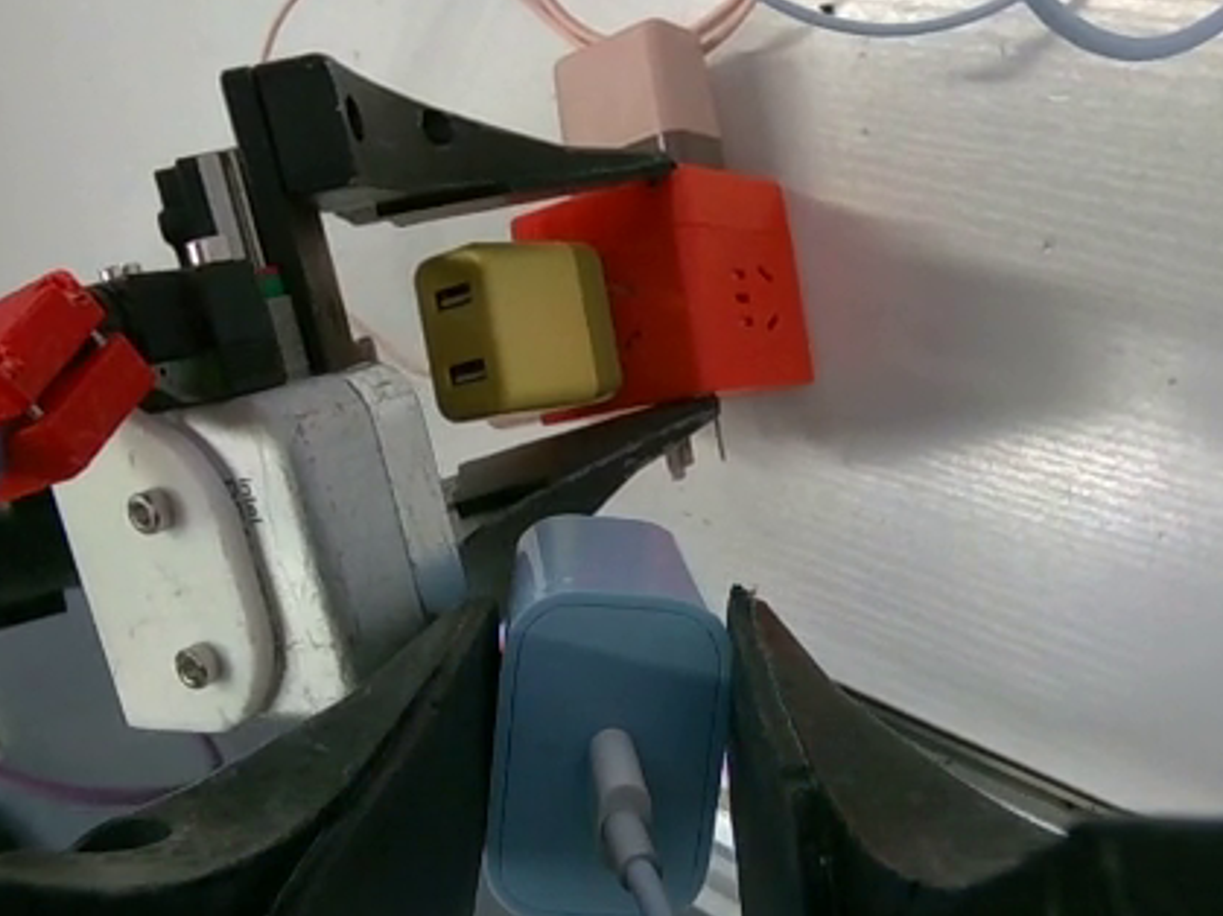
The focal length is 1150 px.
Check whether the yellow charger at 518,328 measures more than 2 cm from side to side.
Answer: yep
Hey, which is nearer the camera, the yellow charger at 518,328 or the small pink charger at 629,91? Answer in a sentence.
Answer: The yellow charger is nearer.
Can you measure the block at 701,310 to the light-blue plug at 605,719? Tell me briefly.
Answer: Straight line: 16.9 cm.
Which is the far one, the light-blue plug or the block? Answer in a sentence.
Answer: The block is farther.
